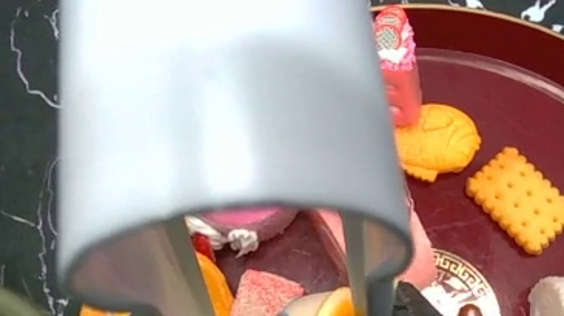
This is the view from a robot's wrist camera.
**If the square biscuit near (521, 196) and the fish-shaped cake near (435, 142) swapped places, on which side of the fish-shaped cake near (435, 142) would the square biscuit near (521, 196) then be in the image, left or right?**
Left.

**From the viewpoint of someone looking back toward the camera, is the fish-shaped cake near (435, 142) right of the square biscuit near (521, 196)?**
Yes.

